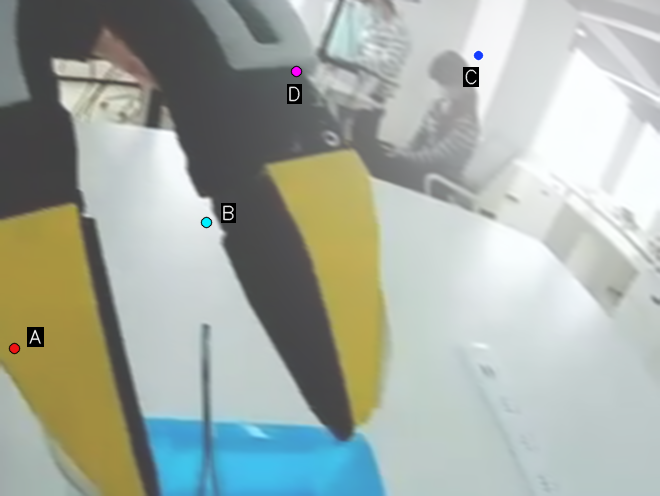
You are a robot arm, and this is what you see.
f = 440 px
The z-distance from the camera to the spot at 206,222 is 439 mm.
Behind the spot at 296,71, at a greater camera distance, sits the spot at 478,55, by 3679 mm.
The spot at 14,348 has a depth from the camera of 48 mm.
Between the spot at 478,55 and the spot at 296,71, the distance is 4361 mm.
